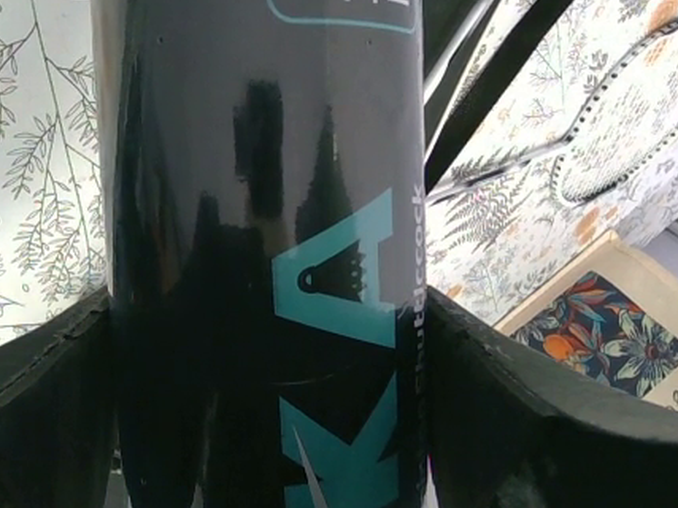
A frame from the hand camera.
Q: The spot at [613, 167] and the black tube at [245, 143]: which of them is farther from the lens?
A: spot at [613, 167]
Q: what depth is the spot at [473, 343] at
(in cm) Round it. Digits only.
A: 11
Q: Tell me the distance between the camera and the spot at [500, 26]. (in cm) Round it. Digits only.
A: 38
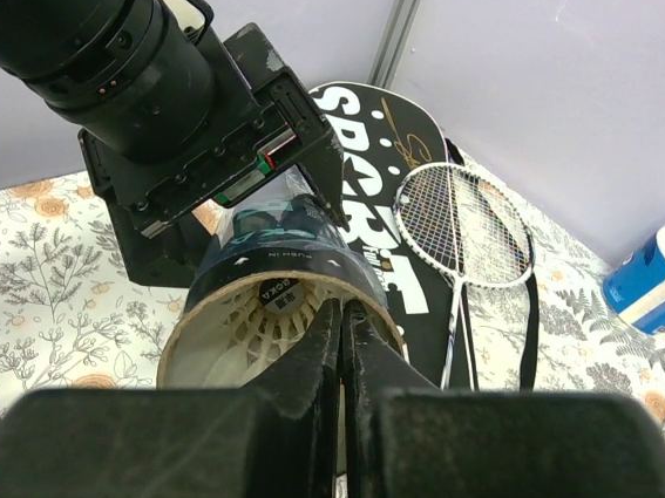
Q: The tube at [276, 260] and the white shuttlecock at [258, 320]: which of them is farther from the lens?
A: white shuttlecock
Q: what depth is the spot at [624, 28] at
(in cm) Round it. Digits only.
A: 55
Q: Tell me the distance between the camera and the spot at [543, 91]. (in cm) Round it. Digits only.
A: 66
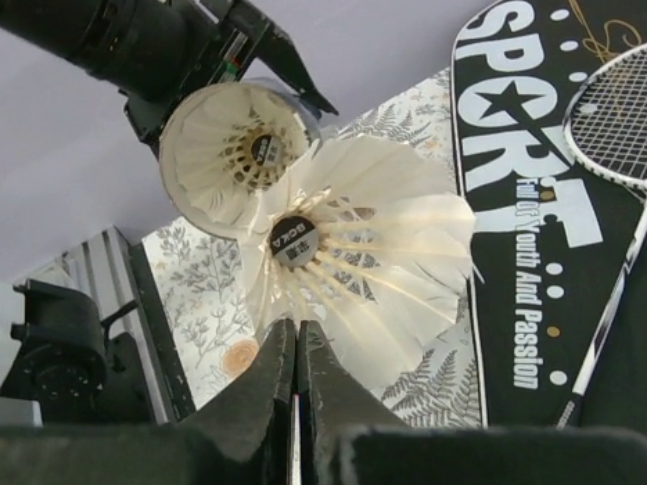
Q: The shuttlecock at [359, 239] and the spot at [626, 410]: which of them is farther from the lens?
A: spot at [626, 410]
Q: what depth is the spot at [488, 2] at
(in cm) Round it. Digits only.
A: 77
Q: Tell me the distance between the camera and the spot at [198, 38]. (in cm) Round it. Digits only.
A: 32
